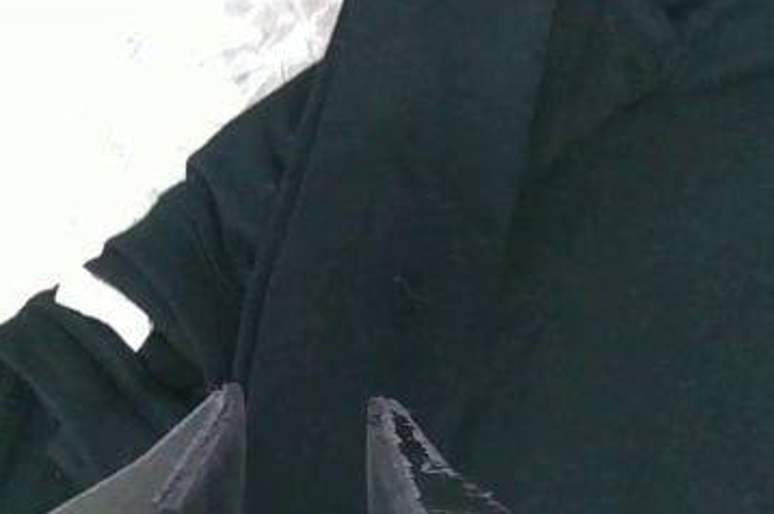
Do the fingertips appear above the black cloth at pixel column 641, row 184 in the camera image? No.
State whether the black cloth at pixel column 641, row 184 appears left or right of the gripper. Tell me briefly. I'm going with right.
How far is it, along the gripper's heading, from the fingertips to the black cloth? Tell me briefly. About 13.6 cm, forward only.
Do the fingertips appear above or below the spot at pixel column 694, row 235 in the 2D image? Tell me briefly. The fingertips appear below the spot at pixel column 694, row 235 in the 2D image.
